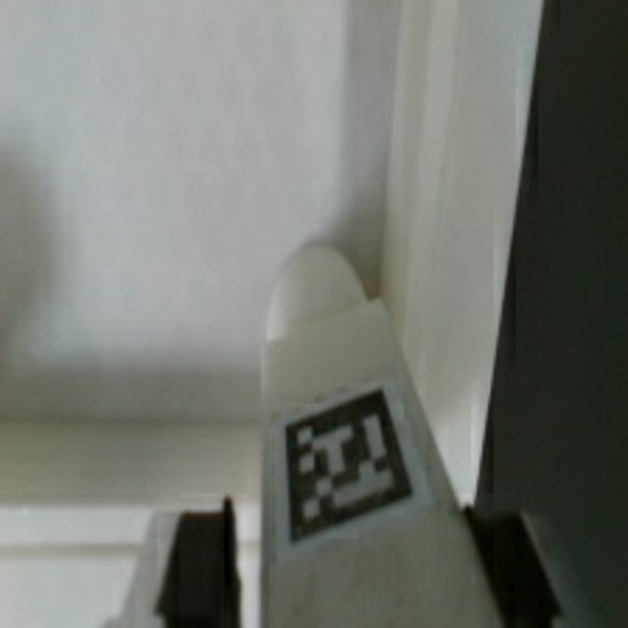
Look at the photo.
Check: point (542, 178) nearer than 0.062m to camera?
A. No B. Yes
A
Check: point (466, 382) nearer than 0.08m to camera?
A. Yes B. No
B
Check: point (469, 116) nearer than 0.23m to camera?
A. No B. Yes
B
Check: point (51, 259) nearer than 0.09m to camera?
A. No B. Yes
A
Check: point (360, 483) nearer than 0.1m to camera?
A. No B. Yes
B
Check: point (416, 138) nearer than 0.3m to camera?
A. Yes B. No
A
